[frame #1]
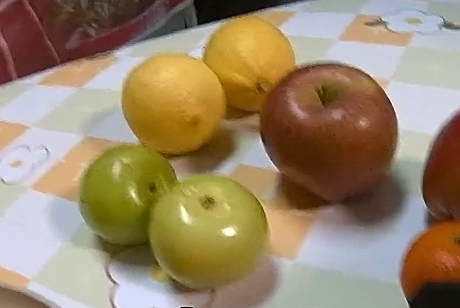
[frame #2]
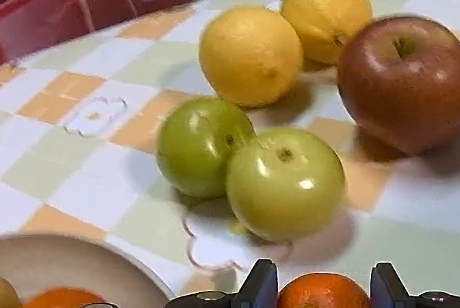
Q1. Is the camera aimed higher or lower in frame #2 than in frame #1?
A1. Lower

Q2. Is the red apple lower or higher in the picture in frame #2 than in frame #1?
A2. Higher

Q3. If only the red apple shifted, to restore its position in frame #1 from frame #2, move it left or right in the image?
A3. Left

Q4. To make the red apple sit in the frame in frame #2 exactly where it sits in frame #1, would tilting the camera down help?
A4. No

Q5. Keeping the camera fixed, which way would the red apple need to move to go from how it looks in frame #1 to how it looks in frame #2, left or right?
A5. Right

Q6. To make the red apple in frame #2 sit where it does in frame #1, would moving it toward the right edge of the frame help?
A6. No

